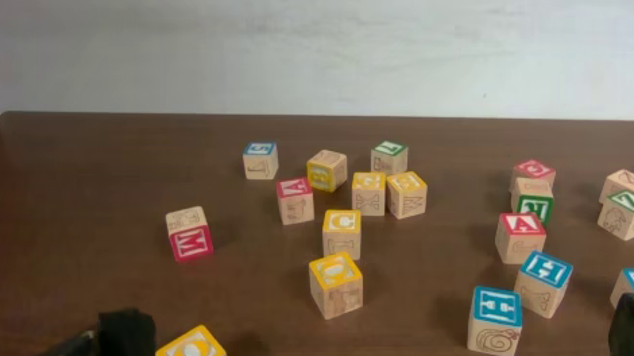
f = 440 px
Find the gripper displacement, left-right and up-down in the camera view, that aligns it with the yellow block at (189, 355). Answer: 10.2 centimeters to the left; 13.0 centimeters down
Which side of the fingers is the pale square-edged wooden cube at (333, 273) on, and how far over? Answer: 2.4 centimeters to the left
